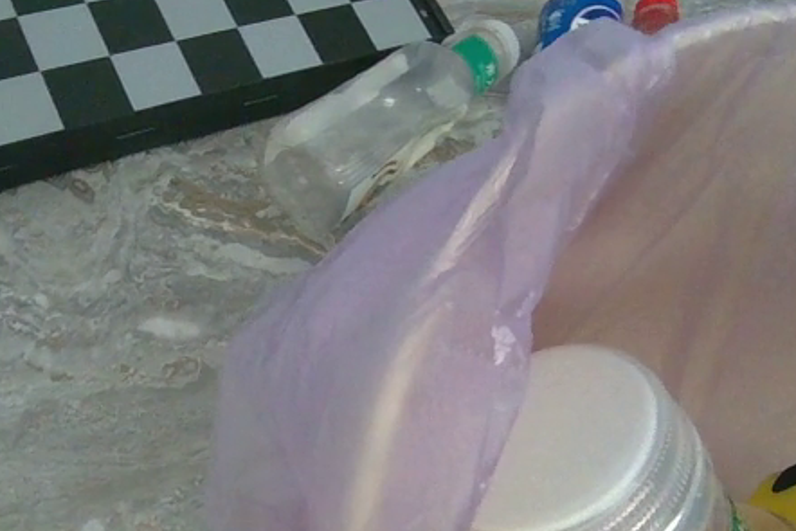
Operator: Does the green-capped bottle seen at (375, 135) have a width larger than 10 centimetres?
1. Yes
2. No
Robot: 2
Operator: Let me know the depth of the red-capped bottle seen at (656, 6).
1. 51.5 centimetres
2. 12.1 centimetres
3. 24.9 centimetres
4. 106.5 centimetres
Robot: 1
